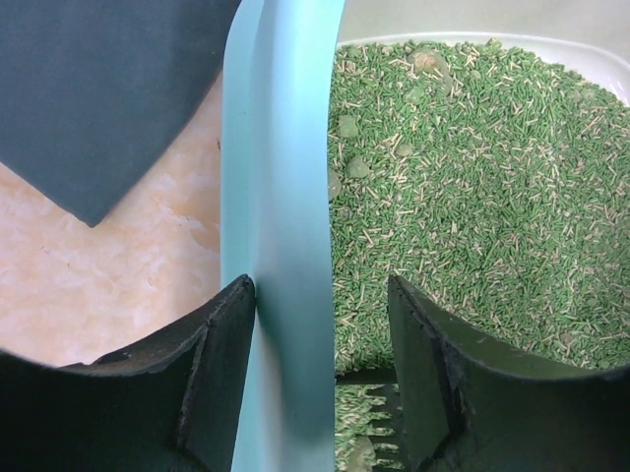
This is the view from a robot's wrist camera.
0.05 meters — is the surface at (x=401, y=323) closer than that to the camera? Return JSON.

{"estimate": false}

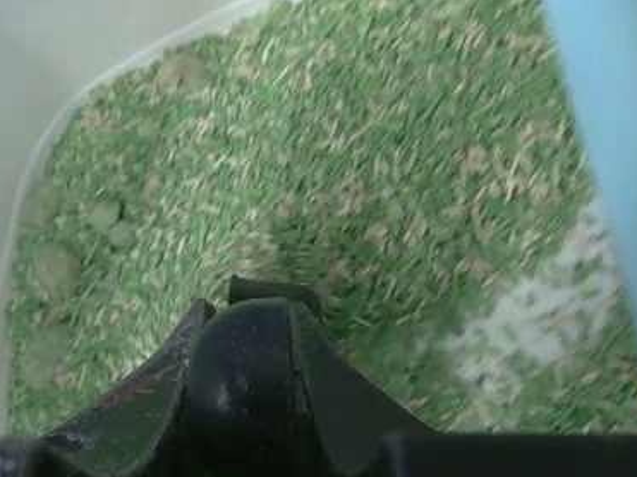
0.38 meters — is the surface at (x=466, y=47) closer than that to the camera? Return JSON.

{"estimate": true}

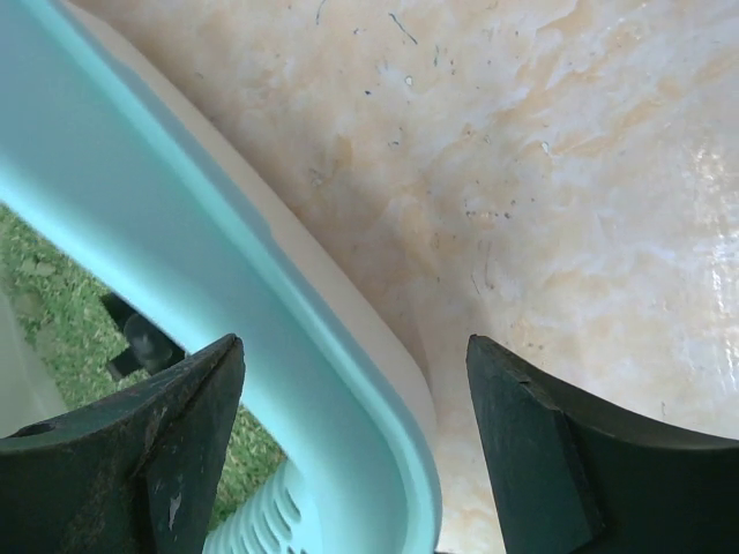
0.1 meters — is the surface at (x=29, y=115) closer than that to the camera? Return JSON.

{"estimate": false}

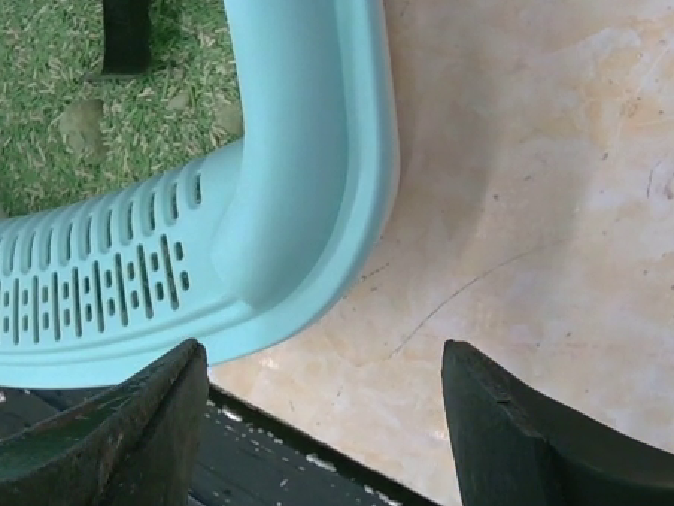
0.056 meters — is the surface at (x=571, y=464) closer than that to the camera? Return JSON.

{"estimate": false}

